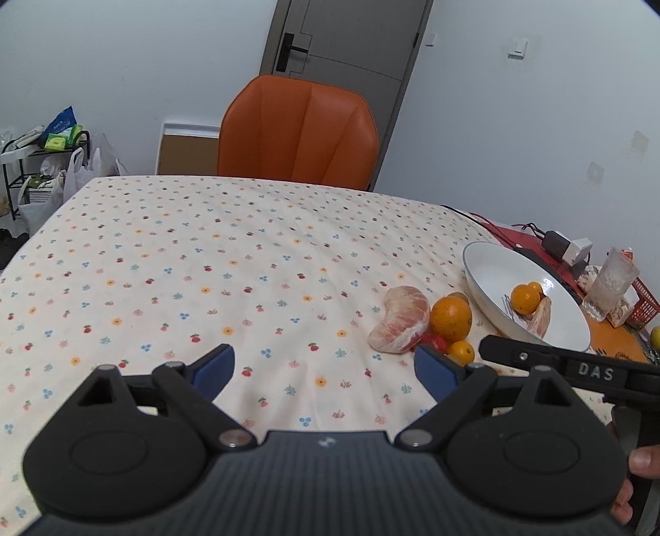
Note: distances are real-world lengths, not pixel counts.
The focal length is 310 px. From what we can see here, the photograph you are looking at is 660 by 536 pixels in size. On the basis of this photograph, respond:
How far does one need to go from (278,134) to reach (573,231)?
3.272 feet

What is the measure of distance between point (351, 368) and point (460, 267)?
9.97 inches

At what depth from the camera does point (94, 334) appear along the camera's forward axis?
17.6cm

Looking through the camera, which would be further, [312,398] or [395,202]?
[395,202]

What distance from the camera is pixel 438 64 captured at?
137.3 cm

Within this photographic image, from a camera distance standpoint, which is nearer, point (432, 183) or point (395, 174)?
point (432, 183)

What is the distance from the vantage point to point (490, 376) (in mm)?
85

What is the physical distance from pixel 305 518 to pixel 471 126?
1.502m

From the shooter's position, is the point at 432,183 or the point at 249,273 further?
the point at 432,183

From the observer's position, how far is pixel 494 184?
43.28 inches

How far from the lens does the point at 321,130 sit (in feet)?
2.983

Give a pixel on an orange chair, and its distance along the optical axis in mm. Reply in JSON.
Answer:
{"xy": [298, 130], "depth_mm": 913}

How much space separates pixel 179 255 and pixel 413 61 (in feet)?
6.400

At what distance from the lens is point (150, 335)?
0.640ft

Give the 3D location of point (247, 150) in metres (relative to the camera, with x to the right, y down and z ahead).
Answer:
(-0.248, -0.353, 0.856)

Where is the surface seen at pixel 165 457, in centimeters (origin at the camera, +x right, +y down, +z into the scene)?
(-3.3, 3.8, 4.7)

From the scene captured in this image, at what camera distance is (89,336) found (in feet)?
0.566

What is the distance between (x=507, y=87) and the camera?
3.150 ft
